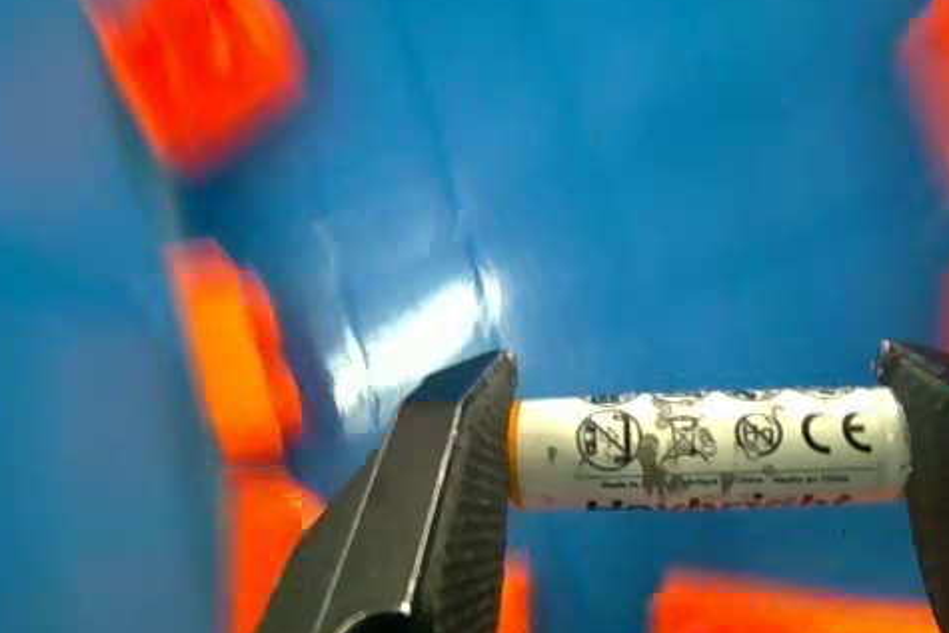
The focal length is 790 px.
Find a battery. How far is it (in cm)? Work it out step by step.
Position in the image: (706, 448)
Edges: (511, 454), (908, 444)
Size in pixels = √((908 − 511)² + (454 − 444)²) = 397 px
Actual size ≈ 4.7 cm
Depth = focal length × actual size ÷ size in pixels = 790 × 4.7 ÷ 397 = 9.4 cm
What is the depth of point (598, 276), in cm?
15.0
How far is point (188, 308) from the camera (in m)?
0.14
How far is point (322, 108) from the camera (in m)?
0.17
